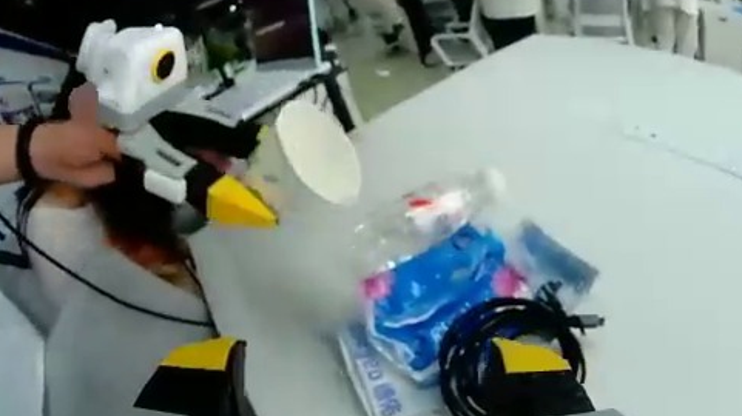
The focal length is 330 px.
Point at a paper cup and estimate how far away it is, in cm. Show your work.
Position in the image: (303, 162)
Edge pixels: (263, 139), (357, 195)
Apparent size = sqrt((357 - 263)^2 + (195 - 139)^2) = 109 px
True size ≈ 6.8 cm
Depth = focal length * true size / apparent size = 330 * 6.8 / 109 = 20.6 cm
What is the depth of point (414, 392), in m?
0.202
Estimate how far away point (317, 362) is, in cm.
25.6
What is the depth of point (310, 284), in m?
0.341
